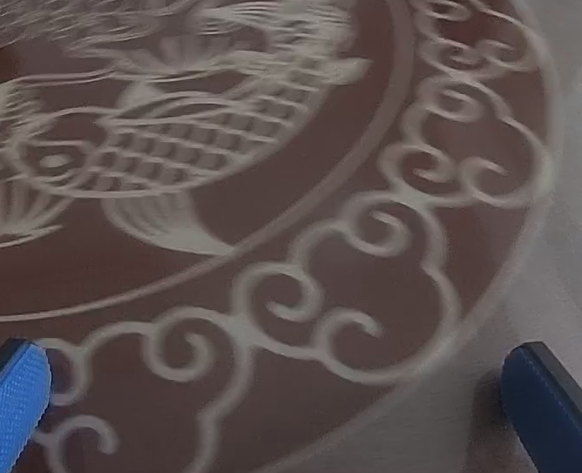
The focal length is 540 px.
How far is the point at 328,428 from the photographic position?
0.11 metres

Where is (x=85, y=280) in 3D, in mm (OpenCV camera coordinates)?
(-50, 11, 125)

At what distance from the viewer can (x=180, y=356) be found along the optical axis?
0.12 meters

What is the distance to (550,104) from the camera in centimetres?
16.2

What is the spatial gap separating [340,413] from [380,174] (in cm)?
6.5

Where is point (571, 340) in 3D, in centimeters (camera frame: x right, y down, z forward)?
(7.0, 2.7, 11.9)

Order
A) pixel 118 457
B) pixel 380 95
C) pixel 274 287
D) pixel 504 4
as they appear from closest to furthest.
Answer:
pixel 118 457, pixel 274 287, pixel 380 95, pixel 504 4

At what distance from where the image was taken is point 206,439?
107mm

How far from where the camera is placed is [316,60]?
0.547 ft

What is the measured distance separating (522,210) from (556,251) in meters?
0.01

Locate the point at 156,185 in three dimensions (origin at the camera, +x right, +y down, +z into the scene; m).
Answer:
(-0.036, -0.013, 0.140)

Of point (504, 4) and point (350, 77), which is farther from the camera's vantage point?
point (504, 4)

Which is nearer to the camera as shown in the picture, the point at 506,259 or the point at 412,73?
the point at 506,259

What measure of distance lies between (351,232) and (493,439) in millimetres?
61

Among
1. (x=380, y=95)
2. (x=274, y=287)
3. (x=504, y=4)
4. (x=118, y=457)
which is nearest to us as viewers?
(x=118, y=457)

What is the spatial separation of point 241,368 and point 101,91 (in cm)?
9.9

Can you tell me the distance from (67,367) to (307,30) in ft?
0.43

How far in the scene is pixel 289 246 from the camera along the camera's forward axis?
132 mm

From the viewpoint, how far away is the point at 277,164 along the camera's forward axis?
0.14 metres

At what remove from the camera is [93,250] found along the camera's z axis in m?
0.13

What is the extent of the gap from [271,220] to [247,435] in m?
0.05

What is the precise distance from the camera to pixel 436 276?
12.8 cm
